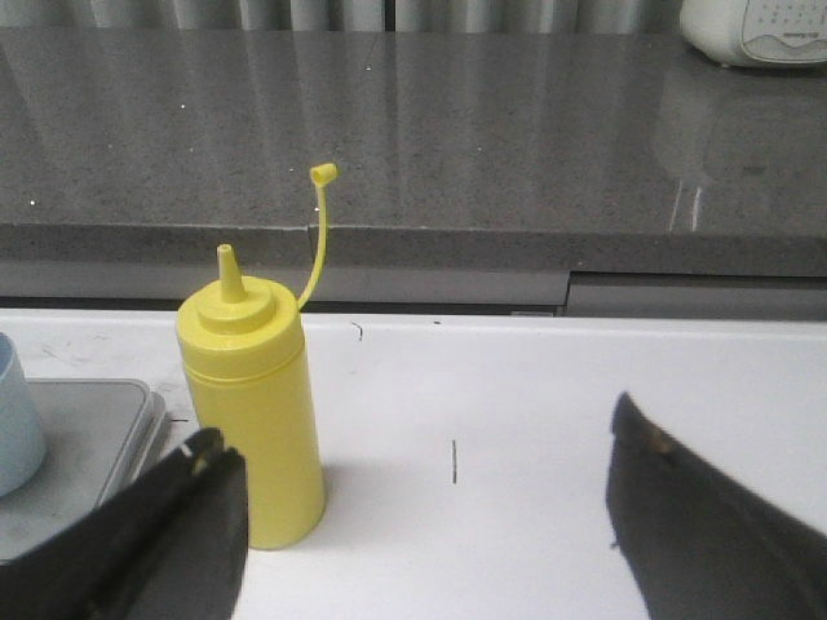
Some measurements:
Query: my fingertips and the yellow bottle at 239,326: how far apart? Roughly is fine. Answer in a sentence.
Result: Distance from the claw tips to the yellow bottle at 239,326 is estimated at 0.21 metres.
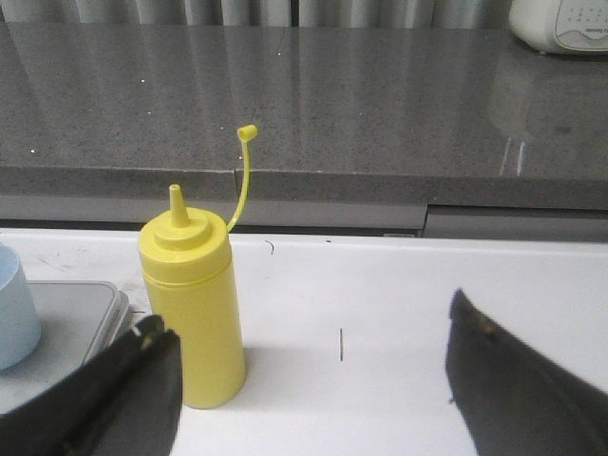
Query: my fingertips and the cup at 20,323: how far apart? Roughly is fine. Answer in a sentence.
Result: Distance from the claw tips to the cup at 20,323 is estimated at 0.33 metres.
